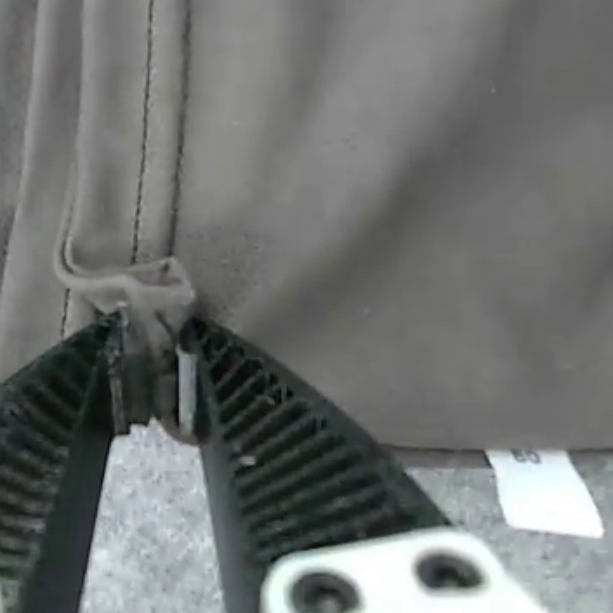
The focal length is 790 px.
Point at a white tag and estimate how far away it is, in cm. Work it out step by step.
Pixel: (540, 487)
Opposite edges: (497, 494), (589, 494)
Apparent size = 589 - 497 = 92 px
Real size ≈ 2.0 cm
Depth = focal length * real size / apparent size = 790 * 2.0 / 92 = 17.2 cm
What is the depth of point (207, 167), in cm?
14.1
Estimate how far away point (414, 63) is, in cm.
13.9
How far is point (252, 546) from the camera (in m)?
0.08
